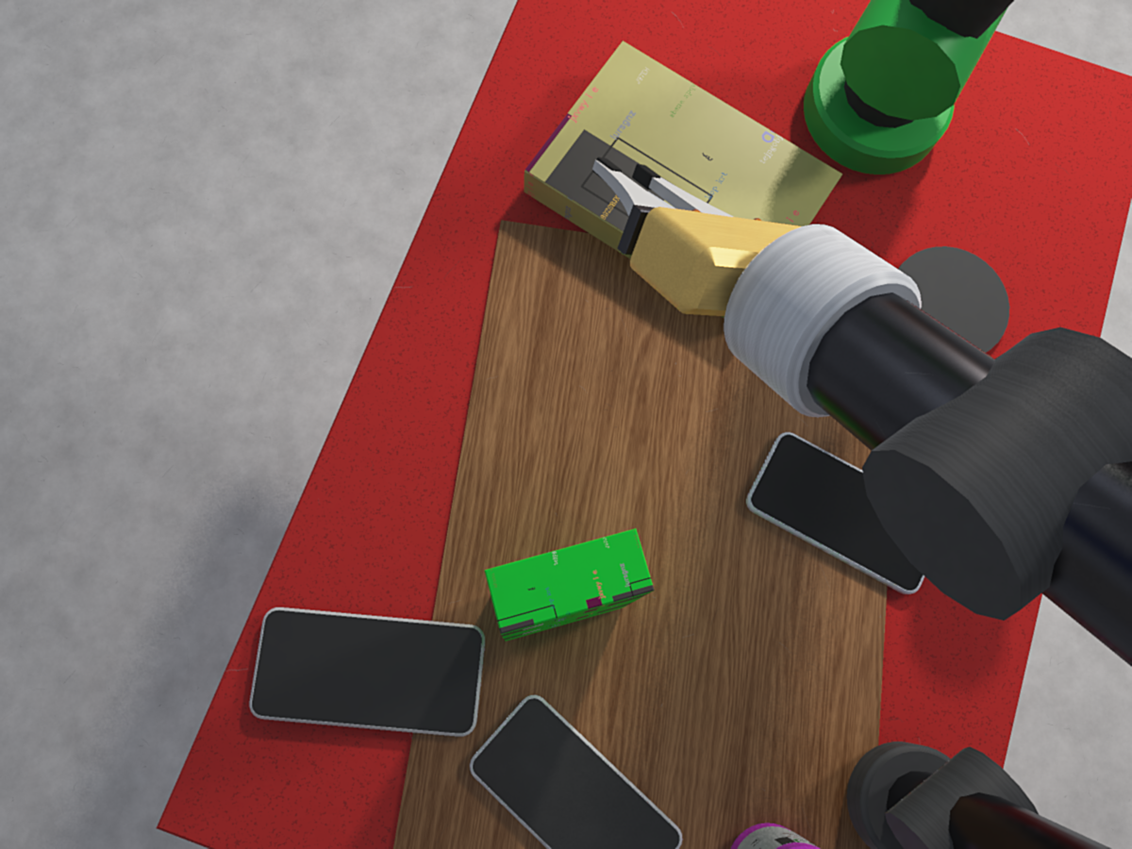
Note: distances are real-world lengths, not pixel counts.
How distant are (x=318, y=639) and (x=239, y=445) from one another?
0.968 m

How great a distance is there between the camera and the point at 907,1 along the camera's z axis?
661 mm

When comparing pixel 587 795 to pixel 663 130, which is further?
pixel 663 130

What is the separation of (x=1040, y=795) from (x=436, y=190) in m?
1.351

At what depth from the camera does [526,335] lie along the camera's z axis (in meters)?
0.750

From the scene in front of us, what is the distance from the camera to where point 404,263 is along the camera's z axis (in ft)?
2.502

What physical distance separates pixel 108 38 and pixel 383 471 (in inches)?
56.68

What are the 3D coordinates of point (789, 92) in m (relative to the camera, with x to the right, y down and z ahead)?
(0.191, -0.284, 0.817)

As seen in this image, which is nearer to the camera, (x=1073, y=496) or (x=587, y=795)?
(x=1073, y=496)

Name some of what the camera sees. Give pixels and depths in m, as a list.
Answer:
- box [569,584]: 0.534 m

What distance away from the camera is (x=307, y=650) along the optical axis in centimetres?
67.6

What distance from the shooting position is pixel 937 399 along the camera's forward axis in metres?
0.287

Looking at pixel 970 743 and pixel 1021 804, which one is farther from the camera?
pixel 970 743

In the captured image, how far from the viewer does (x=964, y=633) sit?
2.334 ft

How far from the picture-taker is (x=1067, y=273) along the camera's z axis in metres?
0.788

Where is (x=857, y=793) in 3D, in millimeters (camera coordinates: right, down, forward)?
(200, 253, 653)

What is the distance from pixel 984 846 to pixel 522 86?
25.48 inches

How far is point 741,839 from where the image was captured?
0.657 meters
